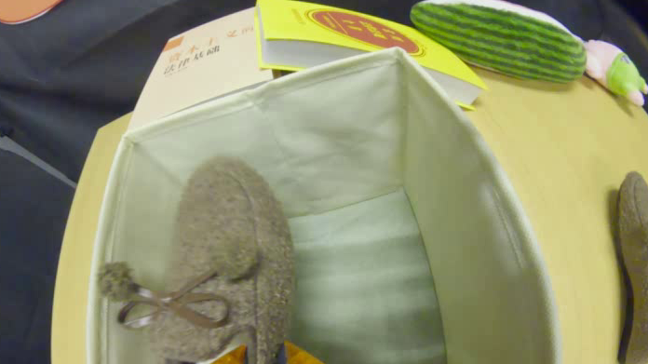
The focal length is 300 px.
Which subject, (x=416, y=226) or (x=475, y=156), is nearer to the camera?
(x=475, y=156)

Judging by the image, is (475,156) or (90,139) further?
(90,139)

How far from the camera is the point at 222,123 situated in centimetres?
17.0

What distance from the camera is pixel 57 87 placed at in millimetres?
444

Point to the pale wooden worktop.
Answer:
[576,157]

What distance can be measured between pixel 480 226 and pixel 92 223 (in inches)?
18.97

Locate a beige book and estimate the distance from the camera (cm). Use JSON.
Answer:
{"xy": [203, 66], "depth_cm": 29.7}

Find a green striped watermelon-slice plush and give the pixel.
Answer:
[496, 37]

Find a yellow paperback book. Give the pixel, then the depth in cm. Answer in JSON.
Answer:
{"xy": [343, 37], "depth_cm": 26.4}

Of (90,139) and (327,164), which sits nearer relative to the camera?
(327,164)

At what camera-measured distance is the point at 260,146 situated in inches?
7.63

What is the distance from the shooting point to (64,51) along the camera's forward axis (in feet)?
1.28

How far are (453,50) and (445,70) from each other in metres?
0.12

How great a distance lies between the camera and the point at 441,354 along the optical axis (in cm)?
18.4

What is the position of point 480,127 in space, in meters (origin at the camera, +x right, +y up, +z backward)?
(0.203, 0.087, -0.339)

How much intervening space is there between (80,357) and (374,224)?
40.6 cm

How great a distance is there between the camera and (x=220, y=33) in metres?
0.36

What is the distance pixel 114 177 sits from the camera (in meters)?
0.14

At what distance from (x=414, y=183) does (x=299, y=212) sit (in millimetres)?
109

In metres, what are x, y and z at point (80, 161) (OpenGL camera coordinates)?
(-0.664, 0.100, -0.636)

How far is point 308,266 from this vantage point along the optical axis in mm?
250
